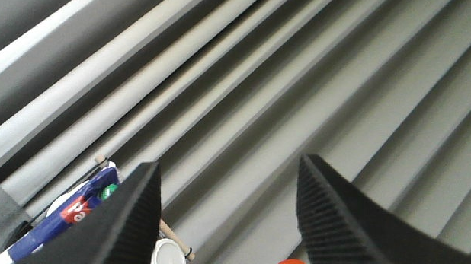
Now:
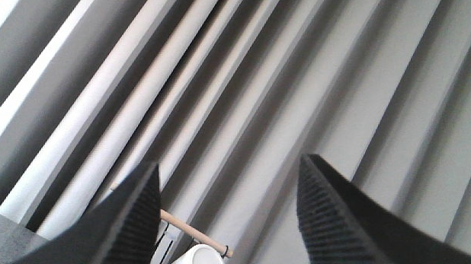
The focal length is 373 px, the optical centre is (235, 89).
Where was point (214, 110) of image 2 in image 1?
[211, 112]
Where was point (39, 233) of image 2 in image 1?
[4, 188]
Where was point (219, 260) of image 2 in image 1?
[181, 257]
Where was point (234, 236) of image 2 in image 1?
[196, 240]
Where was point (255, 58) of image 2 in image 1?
[264, 74]
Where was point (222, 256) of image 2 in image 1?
[185, 256]
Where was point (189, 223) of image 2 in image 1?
hidden
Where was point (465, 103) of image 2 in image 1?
[444, 173]
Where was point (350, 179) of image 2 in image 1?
hidden
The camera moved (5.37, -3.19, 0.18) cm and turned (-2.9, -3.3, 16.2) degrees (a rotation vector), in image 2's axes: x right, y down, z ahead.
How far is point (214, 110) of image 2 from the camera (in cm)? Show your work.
In image 1: (211, 112)
Lens distortion: small
With the camera's turn undone = (211, 112) rotated by (2.9, 3.3, -16.2) degrees = (237, 96)
Parallax in x = 237 − 214 = 23 px
Pixels from centre = 237 − 235 = 2 px
Depth = (focal length × move right − pixels from centre × move ahead) ÷ parallax = (373 × 5.37 − 2 × 0.18) ÷ 23 = (2003.01 − 0.36) ÷ 23 = 2002.65 ÷ 23 = 87.1 cm
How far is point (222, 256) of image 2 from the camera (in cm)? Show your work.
In image 1: (185, 256)
Lens distortion: small
With the camera's turn undone = (185, 256) rotated by (2.9, 3.3, -16.2) degrees = (252, 238)
Parallax in x = 252 − 222 = 30 px
Pixels from centre = 252 − 235 = 17 px
Depth = (focal length × move right − pixels from centre × move ahead) ÷ parallax = (373 × 5.37 − 17 × 0.18) ÷ 30 = (2003.01 − 3.06) ÷ 30 = 1999.95 ÷ 30 = 66.7 cm
